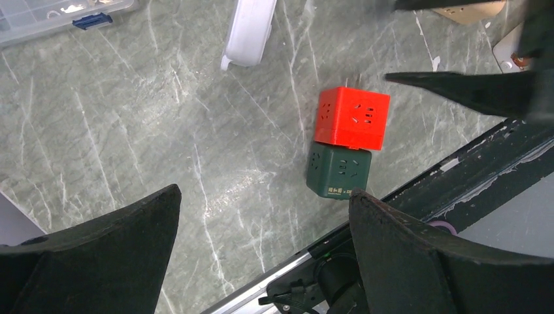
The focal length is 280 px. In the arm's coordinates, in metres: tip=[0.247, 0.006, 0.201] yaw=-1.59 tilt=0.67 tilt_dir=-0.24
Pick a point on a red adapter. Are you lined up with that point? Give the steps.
Red adapter: at (353, 110)
Where the gripper would land if lowered straight down: (244, 135)
Error right in the image: about 0.106 m
Error up in the image: about 0.033 m
Image right, in the arm's axes = (cos(yaw), sin(yaw)) = (cos(-1.59), sin(-1.59)) = (-0.019, -1.000)
Image up, in the arm's axes = (-sin(yaw), cos(yaw)) = (1.000, -0.019)
Move = error right * image right + error up * image up = 0.106 * (-0.019, -1.000) + 0.033 * (1.000, -0.019) = (0.031, -0.107) m
Goal = tip + move = (0.247, 0.006) + (0.031, -0.107) = (0.278, -0.101) m
Length of the move = sqrt(0.031^2 + (-0.107)^2) = 0.111 m
Lined up (within 0.02 m)? 0.111 >= 0.02, so no
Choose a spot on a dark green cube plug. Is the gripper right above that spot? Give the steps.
Dark green cube plug: at (339, 163)
Where the gripper would land if lowered straight down: (244, 135)
Error right in the image: about 0.097 m
Error up in the image: about -0.023 m
Image right, in the arm's axes = (cos(yaw), sin(yaw)) = (cos(-1.59), sin(-1.59)) = (-0.019, -1.000)
Image up, in the arm's axes = (-sin(yaw), cos(yaw)) = (1.000, -0.019)
Move = error right * image right + error up * image up = 0.097 * (-0.019, -1.000) + (-0.023) * (1.000, -0.019) = (-0.025, -0.097) m
Goal = tip + move = (0.247, 0.006) + (-0.025, -0.097) = (0.222, -0.091) m
Length of the move = sqrt((-0.025)^2 + (-0.097)^2) = 0.100 m
Lined up (within 0.02 m)? 0.100 >= 0.02, so no
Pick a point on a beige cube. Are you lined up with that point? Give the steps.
Beige cube: at (470, 13)
Where the gripper would land if lowered straight down: (244, 135)
Error right in the image: about 0.245 m
Error up in the image: about 0.137 m
Image right, in the arm's axes = (cos(yaw), sin(yaw)) = (cos(-1.59), sin(-1.59)) = (-0.019, -1.000)
Image up, in the arm's axes = (-sin(yaw), cos(yaw)) = (1.000, -0.019)
Move = error right * image right + error up * image up = 0.245 * (-0.019, -1.000) + 0.137 * (1.000, -0.019) = (0.132, -0.248) m
Goal = tip + move = (0.247, 0.006) + (0.132, -0.248) = (0.379, -0.242) m
Length of the move = sqrt(0.132^2 + (-0.248)^2) = 0.281 m
Lined up (within 0.02 m)? 0.281 >= 0.02, so no
